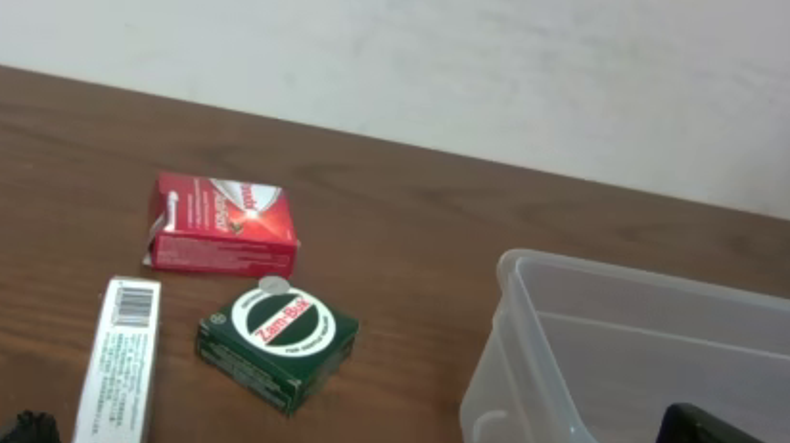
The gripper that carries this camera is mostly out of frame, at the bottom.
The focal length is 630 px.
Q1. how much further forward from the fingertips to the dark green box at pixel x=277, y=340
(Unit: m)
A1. 0.189m.

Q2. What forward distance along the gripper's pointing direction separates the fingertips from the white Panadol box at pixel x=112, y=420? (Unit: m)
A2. 0.100m.

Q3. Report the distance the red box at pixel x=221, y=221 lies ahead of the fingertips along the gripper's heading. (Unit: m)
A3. 0.275m.

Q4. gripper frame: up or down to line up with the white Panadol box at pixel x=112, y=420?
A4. Down.

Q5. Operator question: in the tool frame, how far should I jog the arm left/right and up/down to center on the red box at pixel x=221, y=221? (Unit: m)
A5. 0.076m left and 0.097m down.

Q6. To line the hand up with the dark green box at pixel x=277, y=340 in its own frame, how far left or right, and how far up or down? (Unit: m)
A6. 0.034m left and 0.123m down.

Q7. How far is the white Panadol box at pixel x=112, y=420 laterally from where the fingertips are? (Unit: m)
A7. 0.084m left.

